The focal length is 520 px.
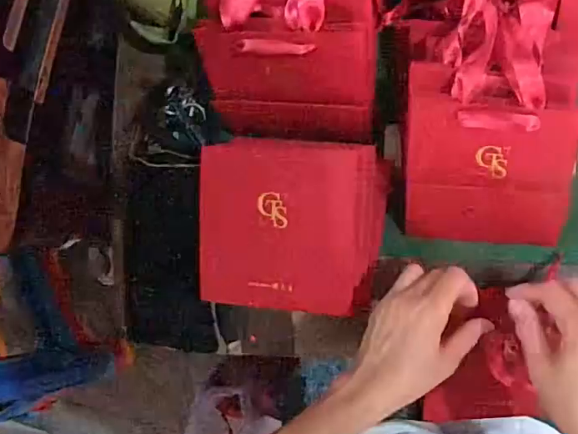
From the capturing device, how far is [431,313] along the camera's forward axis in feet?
1.20

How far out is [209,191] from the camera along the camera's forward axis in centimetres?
45.2

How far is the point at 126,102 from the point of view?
0.58 metres

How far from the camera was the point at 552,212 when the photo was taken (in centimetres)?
39.4

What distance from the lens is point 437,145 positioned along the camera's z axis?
1.305 feet

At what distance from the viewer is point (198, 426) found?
74.3 cm

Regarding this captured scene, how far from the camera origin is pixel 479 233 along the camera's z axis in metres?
0.43

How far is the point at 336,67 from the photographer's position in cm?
40.4
